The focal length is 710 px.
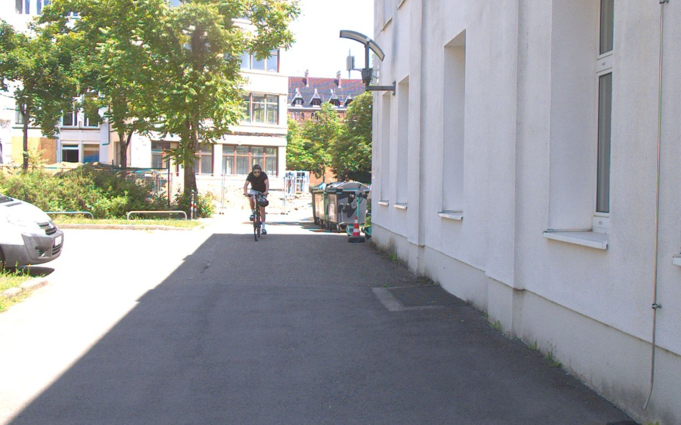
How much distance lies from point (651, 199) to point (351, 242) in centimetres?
1304

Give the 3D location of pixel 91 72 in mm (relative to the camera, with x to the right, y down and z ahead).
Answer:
(-9646, -5163, 27462)

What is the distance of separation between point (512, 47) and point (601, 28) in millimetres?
939

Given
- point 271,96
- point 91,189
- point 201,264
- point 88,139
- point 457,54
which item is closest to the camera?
point 457,54

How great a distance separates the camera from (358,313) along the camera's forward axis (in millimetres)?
8265

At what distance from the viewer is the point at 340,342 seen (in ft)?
22.5

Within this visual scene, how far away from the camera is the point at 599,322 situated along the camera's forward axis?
5.30 meters

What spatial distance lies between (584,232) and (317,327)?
2.93 m

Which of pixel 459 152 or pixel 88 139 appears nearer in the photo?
pixel 459 152

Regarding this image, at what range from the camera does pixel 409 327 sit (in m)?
7.39

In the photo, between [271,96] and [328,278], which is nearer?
[328,278]

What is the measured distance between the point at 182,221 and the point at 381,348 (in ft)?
57.1

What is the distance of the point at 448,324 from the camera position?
7418 millimetres

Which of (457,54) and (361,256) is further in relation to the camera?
(361,256)

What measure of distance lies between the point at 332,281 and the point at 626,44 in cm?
657

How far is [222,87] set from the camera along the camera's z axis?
2566 centimetres

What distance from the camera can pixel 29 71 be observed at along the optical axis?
80.9 ft

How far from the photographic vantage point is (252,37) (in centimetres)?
2619

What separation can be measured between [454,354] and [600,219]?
5.56 feet

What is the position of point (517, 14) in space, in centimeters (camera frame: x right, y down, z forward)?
(168, -180, 675)

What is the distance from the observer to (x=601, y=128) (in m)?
6.07

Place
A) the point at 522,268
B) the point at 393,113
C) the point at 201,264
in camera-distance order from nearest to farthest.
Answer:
1. the point at 522,268
2. the point at 201,264
3. the point at 393,113

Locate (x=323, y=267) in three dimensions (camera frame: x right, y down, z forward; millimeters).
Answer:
(-297, 920, 12433)
